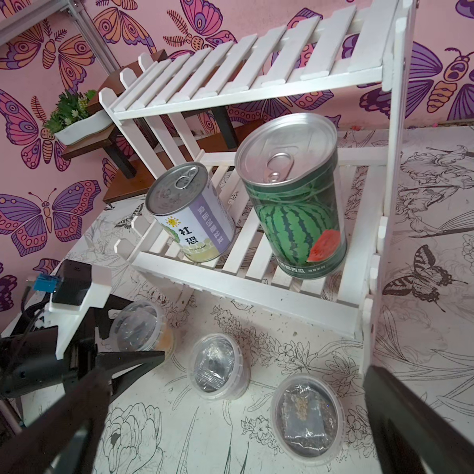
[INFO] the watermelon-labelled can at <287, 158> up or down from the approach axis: Up
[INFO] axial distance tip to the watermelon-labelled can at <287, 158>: 13 cm
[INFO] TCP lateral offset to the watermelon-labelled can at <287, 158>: Right by 3 cm
